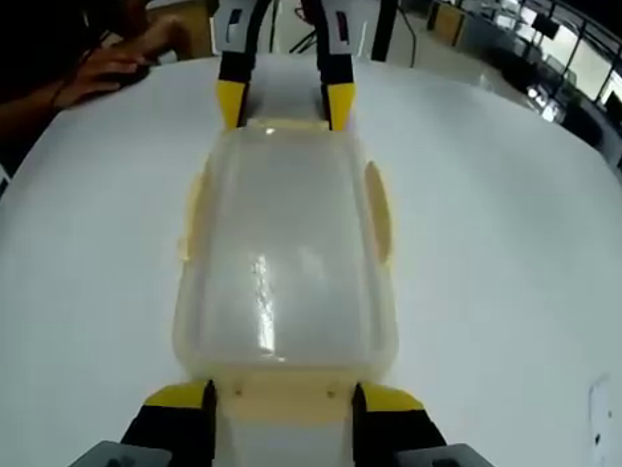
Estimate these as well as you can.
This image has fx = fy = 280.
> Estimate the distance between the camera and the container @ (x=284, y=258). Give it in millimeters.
148
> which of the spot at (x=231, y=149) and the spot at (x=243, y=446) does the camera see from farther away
spot at (x=231, y=149)
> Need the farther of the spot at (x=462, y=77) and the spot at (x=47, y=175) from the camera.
spot at (x=462, y=77)
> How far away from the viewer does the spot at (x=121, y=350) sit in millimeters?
113
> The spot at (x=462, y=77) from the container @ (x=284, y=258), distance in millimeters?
3554
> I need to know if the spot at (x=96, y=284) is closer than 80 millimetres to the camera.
No
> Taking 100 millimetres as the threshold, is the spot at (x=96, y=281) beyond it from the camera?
Yes
